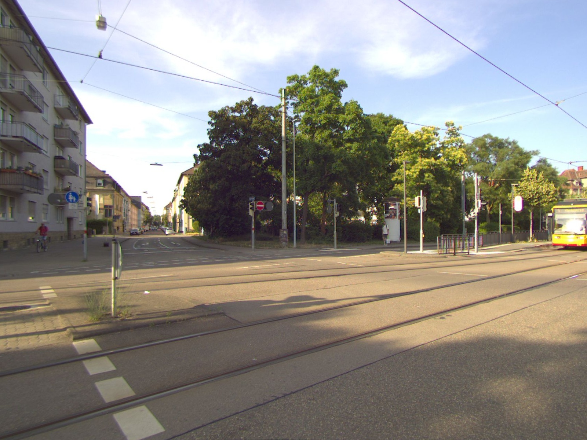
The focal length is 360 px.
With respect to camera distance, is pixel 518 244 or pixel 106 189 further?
pixel 106 189

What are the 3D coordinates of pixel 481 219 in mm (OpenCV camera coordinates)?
(26251, -74, 51985)

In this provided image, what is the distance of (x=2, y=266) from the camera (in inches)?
549

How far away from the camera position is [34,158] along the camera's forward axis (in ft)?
94.5

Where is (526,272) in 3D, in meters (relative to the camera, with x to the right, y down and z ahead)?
(7.05, 1.53, 11.27)

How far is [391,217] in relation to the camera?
33.6 metres

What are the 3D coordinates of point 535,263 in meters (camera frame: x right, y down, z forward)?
(9.03, 1.57, 13.91)

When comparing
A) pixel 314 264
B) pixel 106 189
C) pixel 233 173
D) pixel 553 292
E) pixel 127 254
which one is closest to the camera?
pixel 553 292

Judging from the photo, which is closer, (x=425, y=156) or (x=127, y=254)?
(x=127, y=254)

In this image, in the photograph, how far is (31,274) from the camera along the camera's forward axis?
11.3 m

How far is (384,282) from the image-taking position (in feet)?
30.3

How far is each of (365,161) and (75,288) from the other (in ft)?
73.2

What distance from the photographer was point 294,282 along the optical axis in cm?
899

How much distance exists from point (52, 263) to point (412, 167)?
3234cm

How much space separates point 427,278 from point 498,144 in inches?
1966

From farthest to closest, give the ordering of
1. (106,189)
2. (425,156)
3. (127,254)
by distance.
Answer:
(106,189), (425,156), (127,254)

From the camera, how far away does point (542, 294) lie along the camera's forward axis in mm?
7707

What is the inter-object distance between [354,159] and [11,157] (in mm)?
21917

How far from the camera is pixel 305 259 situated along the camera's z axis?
1451 cm

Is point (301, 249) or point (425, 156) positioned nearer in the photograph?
point (301, 249)

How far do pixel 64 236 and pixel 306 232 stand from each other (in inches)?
1043

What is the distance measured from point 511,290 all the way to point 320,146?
57.9 feet

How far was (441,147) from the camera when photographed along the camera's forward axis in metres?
39.0
